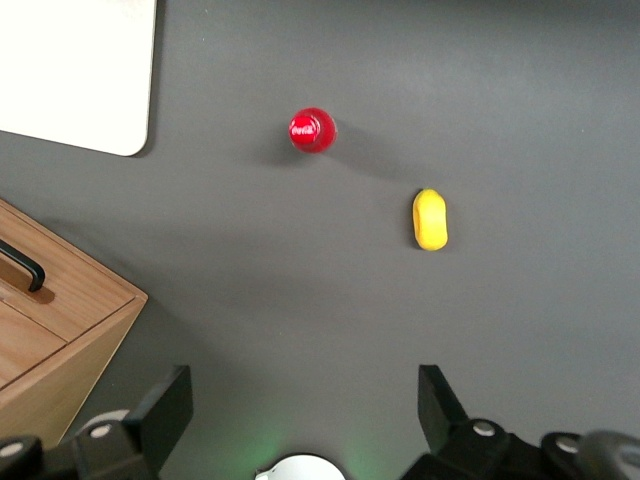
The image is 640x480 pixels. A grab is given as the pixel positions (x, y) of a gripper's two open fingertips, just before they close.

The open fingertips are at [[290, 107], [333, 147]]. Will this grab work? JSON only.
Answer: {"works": true}

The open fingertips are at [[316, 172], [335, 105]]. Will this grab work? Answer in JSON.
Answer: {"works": false, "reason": "slips"}

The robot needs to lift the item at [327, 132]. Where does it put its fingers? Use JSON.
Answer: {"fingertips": [[287, 154], [331, 114]]}

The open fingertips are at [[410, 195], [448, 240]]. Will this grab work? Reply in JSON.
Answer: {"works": true}

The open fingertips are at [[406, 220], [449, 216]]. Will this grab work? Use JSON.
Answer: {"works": true}

